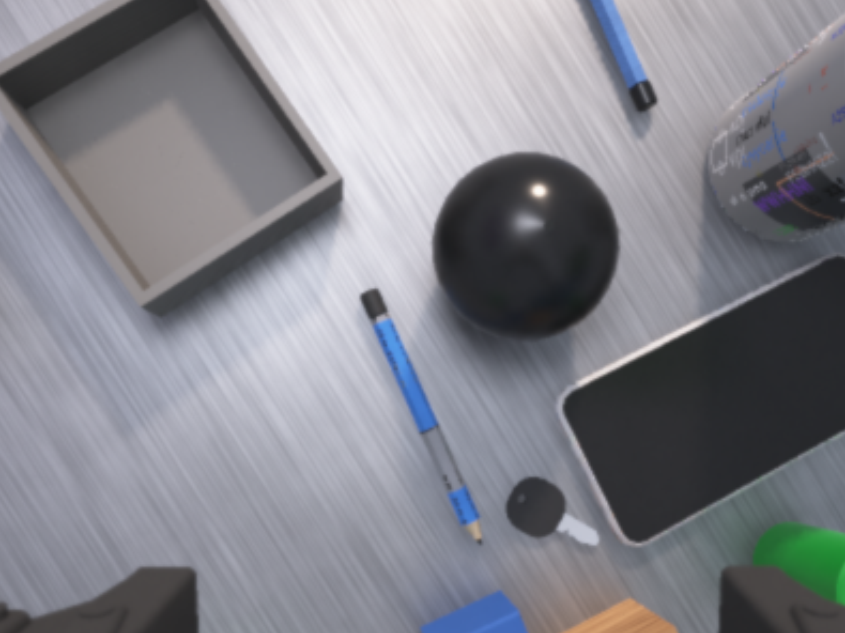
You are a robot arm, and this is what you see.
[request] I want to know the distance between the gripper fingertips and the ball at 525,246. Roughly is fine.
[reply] Around 17 cm.
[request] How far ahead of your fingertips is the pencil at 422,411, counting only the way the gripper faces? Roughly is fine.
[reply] Around 20 cm.
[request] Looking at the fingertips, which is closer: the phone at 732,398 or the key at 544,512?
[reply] The key.
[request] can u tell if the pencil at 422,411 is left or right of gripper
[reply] Left.
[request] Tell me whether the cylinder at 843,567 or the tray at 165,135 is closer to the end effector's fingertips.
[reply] The cylinder.
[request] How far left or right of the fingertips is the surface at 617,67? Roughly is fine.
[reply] 7 cm to the right.
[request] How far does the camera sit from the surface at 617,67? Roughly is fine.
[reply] Around 36 cm.
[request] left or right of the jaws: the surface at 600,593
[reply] Right.
